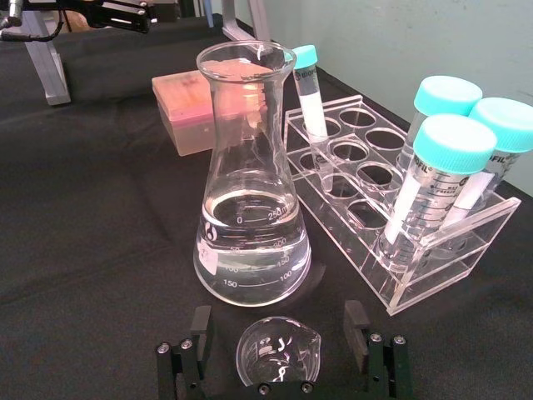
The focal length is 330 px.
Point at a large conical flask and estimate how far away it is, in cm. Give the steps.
Pixel: (251, 209)
Edge pixels: (252, 40), (252, 307)
Span in the image = 307 − 40 = 267 px
Actual span ≈ 15.9 cm
Distance from the camera = focal length × actual span ÷ span in the image = 330 × 15.9 ÷ 267 = 19.7 cm
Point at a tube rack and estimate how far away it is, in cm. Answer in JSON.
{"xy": [391, 209], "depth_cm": 20.1}
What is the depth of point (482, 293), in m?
0.23
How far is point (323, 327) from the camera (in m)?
0.21
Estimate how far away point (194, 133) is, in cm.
33.7
